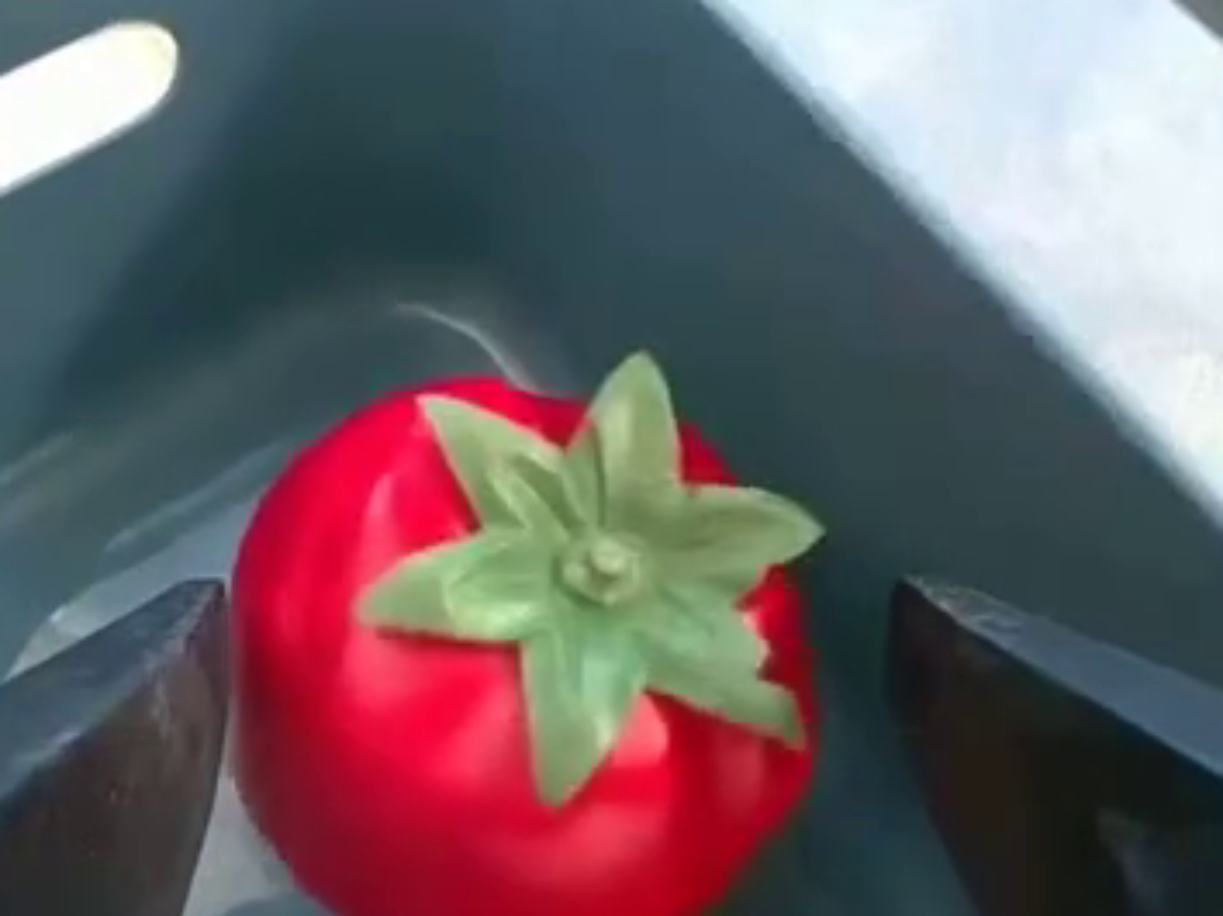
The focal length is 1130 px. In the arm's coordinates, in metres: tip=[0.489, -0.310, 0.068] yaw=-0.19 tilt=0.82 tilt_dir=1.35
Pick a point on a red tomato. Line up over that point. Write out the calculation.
Red tomato: pixel (523, 672)
Spot straight below the gripper: (579, 624)
Gap right in the picture ~ -0.005 m
Gap up in the picture ~ -0.004 m
Picture right, in the arm's axes = (cos(yaw), sin(yaw)) = (cos(-0.19), sin(-0.19)) = (0.982, -0.189)
Picture up, in the arm's axes = (-sin(yaw), cos(yaw)) = (0.189, 0.982)
Move = gap right * picture right + gap up * picture up = -0.005 * (0.982, -0.189) + (-0.004) * (0.189, 0.982) = (-0.006, -0.003) m
New position = tip + move = (0.489, -0.310) + (-0.006, -0.003) = (0.483, -0.313) m
Distance to move = sqrt((-0.006)**2 + (-0.003)**2) = 0.007 m
Lined up to begin with (within 0.02 m)? 0.007 < 0.02, so yes
